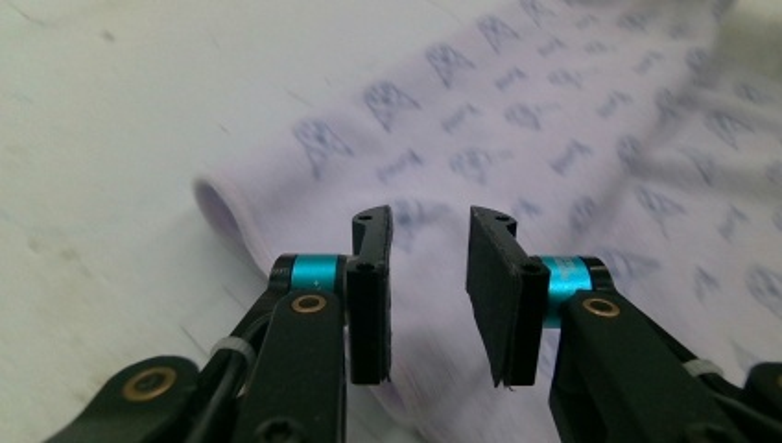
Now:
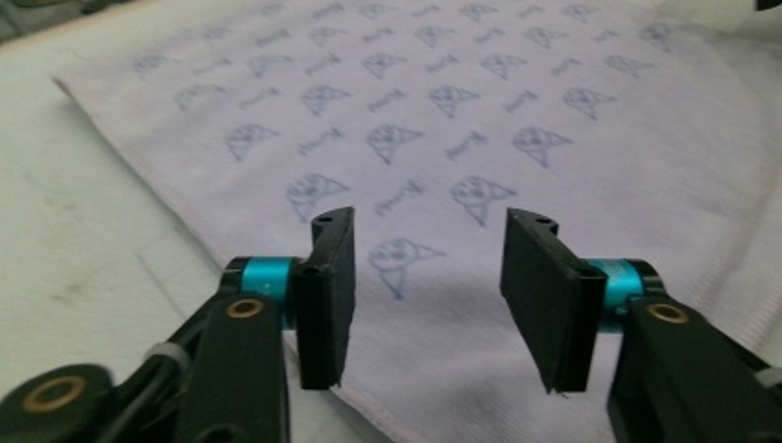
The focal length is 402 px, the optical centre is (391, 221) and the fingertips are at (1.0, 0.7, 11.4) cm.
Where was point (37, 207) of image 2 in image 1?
[19, 253]
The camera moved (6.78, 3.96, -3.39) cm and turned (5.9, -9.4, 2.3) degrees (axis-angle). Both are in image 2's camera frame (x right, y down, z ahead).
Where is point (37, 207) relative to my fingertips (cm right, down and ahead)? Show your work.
Same point in image 1: (19, 253)
Lens distortion: small
Without the rotation = (19, 253) rotated by (-5.9, 9.4, -2.3) degrees = (124, 301)
Shift in y = 301 - 207 = 94 px
Pixels from centre = 301 - 221 = 80 px
Depth = (focal length * move down - pixels from centre * move ahead) / shift = (402 * 3.96 - 80 * (-3.39)) / 94 = (1591.92 - (-271.2)) / 94 = 1863.12 / 94 = 19.8 cm
Right of the camera ≈ -17.6 cm
Down from the camera ≈ -0.7 cm
Offset = (right, down, depth) - fingertips = (-17.6, -0.7, 19.8) - (1.0, 0.7, 11.4) = (-18.6, -1.4, 8.4) cm
Between the fingers? no
